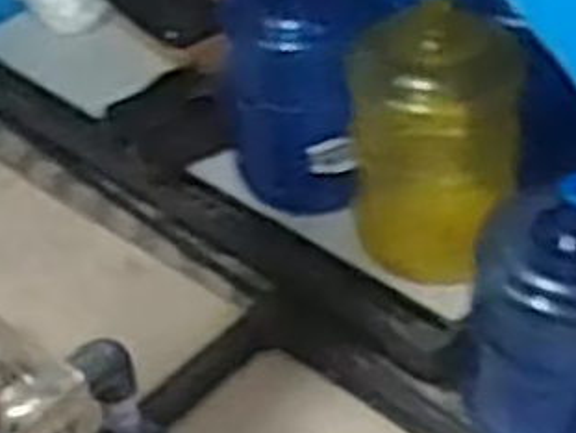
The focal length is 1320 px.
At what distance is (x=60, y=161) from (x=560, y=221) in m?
1.082

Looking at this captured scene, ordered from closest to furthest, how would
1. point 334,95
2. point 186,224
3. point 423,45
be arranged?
point 423,45, point 334,95, point 186,224

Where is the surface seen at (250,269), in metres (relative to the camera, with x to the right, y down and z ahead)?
(-0.063, 0.088, 2.237)

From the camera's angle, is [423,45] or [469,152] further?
[469,152]

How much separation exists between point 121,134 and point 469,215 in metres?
0.627

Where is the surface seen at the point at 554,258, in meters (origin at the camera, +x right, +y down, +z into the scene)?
(0.354, 0.054, 1.792)

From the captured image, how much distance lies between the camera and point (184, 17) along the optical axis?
95.77 inches

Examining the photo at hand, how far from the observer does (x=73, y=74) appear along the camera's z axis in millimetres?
2381

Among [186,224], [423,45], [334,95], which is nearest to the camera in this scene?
[423,45]

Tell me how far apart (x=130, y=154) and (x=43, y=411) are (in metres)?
1.473

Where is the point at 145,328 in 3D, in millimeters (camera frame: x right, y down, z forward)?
(-230, 180, 2127)

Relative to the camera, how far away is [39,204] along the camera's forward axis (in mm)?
2460

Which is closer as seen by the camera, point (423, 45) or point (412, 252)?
point (423, 45)

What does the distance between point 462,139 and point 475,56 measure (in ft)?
0.513

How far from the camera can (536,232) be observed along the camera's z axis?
71.05 inches

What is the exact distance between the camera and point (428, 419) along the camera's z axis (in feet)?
6.709

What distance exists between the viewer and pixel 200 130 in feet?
7.542

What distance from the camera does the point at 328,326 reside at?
2128 millimetres

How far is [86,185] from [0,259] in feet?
0.902

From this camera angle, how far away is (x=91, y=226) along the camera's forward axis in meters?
2.411

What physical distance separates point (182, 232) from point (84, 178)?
27.7 centimetres

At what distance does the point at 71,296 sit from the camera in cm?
218.9

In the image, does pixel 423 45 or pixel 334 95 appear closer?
pixel 423 45
